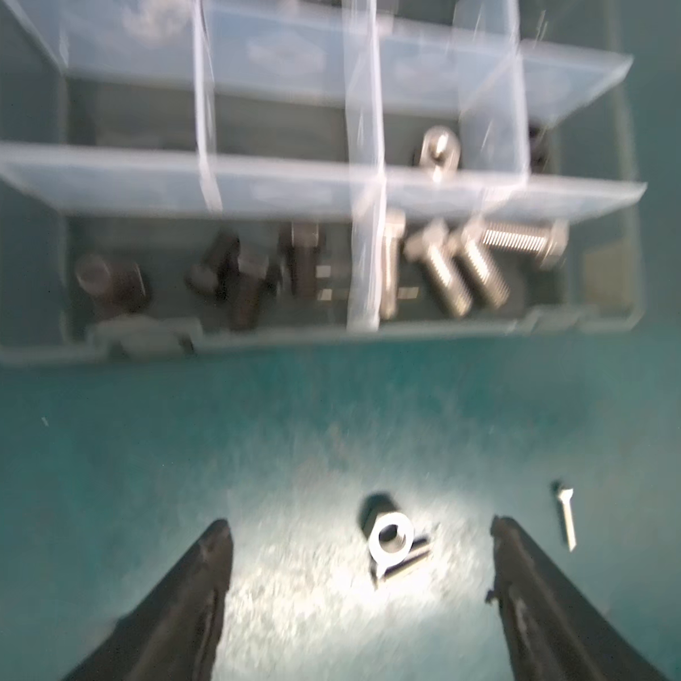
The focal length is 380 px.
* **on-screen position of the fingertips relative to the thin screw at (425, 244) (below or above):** below
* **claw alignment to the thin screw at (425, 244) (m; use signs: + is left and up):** (-0.04, +0.03)
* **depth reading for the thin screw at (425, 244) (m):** 0.21
